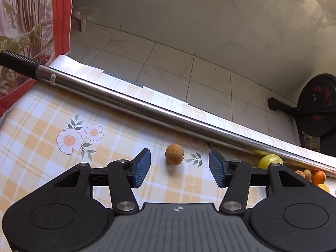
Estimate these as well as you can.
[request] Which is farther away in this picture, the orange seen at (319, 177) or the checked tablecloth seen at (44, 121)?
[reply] The orange
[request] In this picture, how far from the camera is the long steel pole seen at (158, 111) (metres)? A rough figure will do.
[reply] 0.26 m
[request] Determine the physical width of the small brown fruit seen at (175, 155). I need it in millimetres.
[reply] 25 mm
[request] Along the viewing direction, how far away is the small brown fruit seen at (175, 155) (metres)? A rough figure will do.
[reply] 0.23 m
